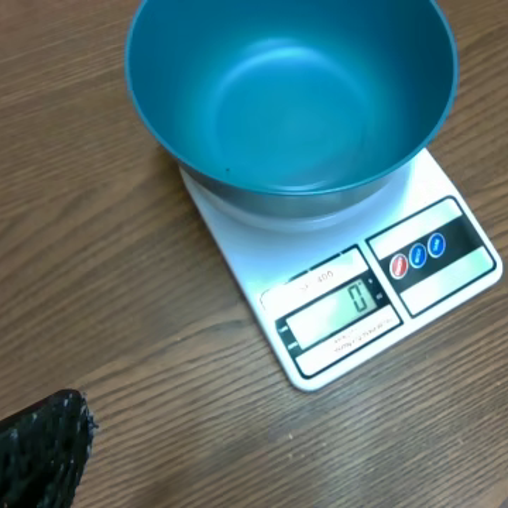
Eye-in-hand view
**how do i move the hand so it points straight at the blue bowl at (284,115), left/right and up/down
[A] left 0.8 in; down 1.0 in
[B] left 0.8 in; up 1.0 in**
B

**Whether the scale at (377,295) is to the gripper's right.
[A] No
[B] Yes**
B

**11 in forward along the gripper axis — would that still leave it short of the scale at (377,295)?
[A] No
[B] Yes**
A

**How far ahead of the fingertips is the blue bowl at (284,115), measured along the gripper's pointing direction?
[A] 8.9 in
[B] 6.3 in**
A

